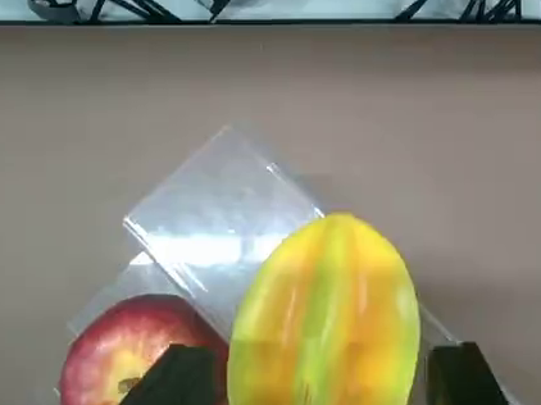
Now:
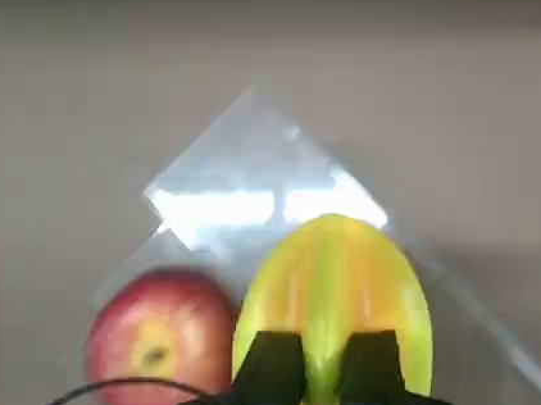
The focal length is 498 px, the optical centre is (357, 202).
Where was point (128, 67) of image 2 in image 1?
[105, 105]
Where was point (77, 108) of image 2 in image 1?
[51, 145]
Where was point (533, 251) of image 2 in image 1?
[500, 280]
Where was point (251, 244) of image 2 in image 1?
[227, 272]
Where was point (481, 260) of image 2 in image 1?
[450, 290]
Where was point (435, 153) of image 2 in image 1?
[403, 187]
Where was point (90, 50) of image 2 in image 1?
[66, 89]
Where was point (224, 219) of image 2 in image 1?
[201, 249]
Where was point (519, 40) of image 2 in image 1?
[480, 82]
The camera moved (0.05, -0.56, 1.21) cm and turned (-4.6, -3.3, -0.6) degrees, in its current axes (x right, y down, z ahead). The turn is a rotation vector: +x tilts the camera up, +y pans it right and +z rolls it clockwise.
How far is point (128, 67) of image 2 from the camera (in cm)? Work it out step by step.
Match in image 1: (105, 105)
Lens distortion: small
Without the rotation = (105, 105) rotated by (4.6, 3.3, 0.6) degrees = (137, 63)
Disparity in x = 137 − 128 = 9 px, too small to triangulate
Depth ≈ 39.0 cm
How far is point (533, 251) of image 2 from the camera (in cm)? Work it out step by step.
Match in image 1: (500, 280)
Lens distortion: small
Without the rotation = (500, 280) rotated by (4.6, 3.3, 0.6) degrees = (529, 242)
Disparity in y = 242 − 251 = -9 px, too small to triangulate
Depth ≈ 36.8 cm
